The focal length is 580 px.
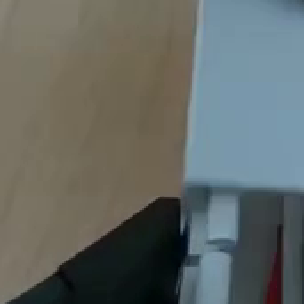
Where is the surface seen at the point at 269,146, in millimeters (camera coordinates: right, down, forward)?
(19, -1, 93)

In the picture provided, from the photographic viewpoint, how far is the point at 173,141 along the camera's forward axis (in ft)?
0.503

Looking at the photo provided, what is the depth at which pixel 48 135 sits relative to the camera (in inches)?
6.13

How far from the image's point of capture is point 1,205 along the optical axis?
0.478 feet

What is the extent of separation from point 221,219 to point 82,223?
62mm

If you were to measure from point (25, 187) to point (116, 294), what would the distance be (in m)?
0.082

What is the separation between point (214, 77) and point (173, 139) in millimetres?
52

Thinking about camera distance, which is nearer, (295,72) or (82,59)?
(295,72)

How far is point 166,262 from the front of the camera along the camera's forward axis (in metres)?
0.089

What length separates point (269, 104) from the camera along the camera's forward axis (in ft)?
0.322

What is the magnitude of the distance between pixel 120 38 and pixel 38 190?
0.054 m

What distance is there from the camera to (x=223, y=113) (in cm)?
9.8

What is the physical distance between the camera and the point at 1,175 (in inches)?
5.91

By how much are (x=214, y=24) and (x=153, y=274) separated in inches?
2.01

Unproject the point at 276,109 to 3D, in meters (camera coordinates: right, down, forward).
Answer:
(0.022, -0.007, 0.097)

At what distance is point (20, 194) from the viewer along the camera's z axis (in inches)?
5.79

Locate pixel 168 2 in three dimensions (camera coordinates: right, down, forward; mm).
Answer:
(5, -47, 181)

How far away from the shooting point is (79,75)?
166 millimetres

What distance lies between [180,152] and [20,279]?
0.159ft
